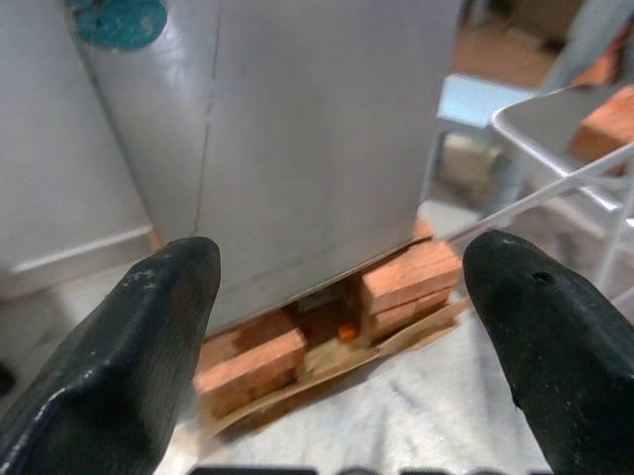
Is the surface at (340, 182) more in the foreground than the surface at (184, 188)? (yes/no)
No

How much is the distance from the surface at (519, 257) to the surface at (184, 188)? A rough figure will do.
43 cm

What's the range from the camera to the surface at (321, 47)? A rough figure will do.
44 cm

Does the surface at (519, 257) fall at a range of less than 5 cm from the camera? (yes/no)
No

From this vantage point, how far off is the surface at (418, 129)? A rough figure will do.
60 cm

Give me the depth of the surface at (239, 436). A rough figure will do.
76 cm

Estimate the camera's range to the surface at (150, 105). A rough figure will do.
39 cm

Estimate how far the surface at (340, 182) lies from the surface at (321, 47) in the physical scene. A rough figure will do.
20 cm

